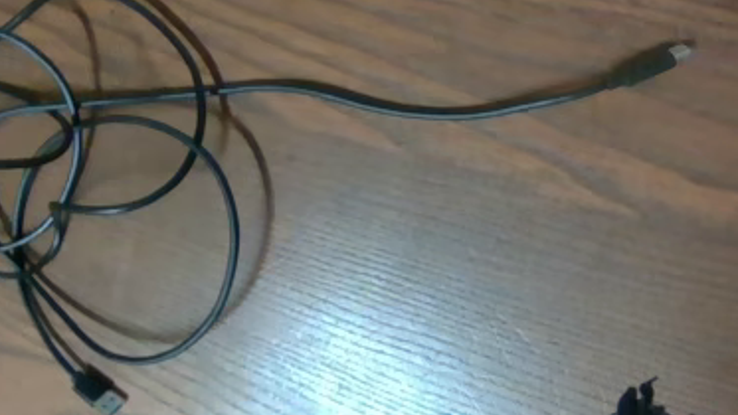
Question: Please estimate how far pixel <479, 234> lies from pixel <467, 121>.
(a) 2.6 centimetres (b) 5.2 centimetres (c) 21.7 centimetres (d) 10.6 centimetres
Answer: (b) 5.2 centimetres

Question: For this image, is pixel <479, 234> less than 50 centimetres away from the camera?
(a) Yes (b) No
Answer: (a) Yes

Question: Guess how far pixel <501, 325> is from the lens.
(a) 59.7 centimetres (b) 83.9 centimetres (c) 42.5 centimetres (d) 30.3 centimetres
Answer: (d) 30.3 centimetres

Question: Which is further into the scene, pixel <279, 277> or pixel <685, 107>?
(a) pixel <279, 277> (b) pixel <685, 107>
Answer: (a) pixel <279, 277>

